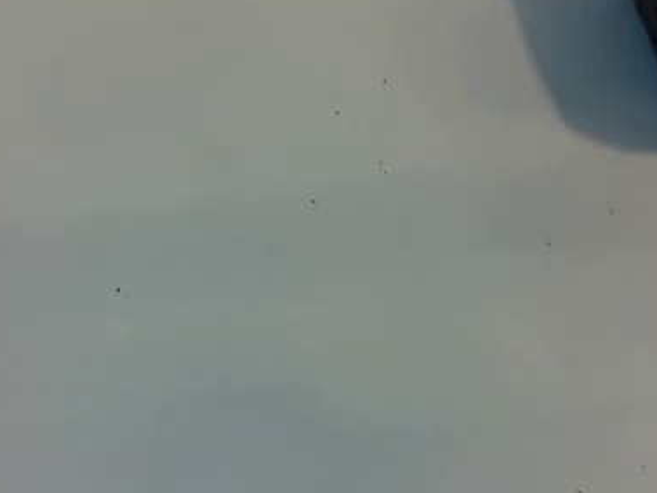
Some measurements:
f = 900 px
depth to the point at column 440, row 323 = 408 millimetres
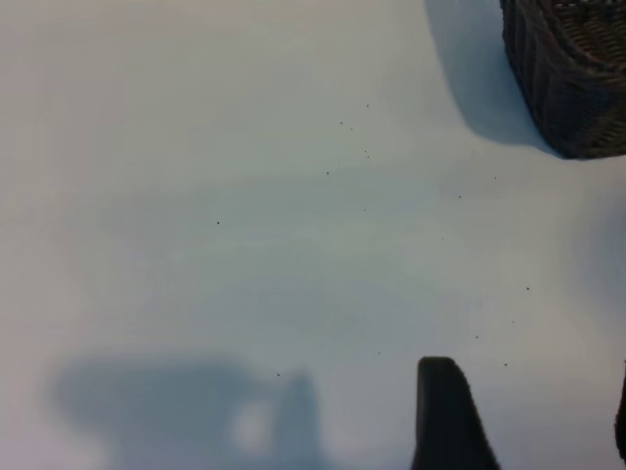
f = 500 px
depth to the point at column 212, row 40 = 525 millimetres
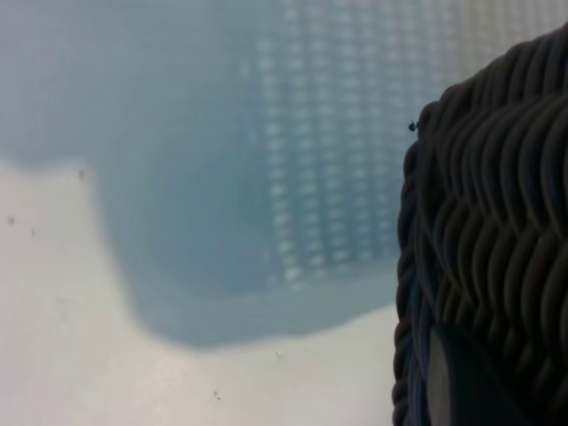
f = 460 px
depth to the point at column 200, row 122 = 250 millimetres
